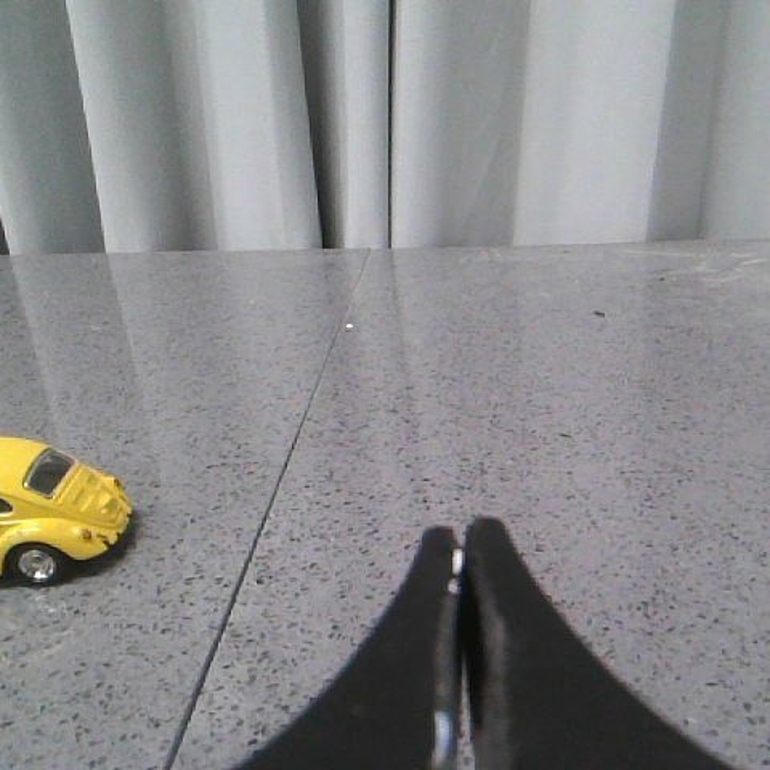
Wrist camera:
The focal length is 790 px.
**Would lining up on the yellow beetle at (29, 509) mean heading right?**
no

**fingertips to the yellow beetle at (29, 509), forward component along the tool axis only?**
130 mm or so.

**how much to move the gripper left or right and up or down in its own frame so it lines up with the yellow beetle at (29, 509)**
Go 145 mm left and 65 mm down.

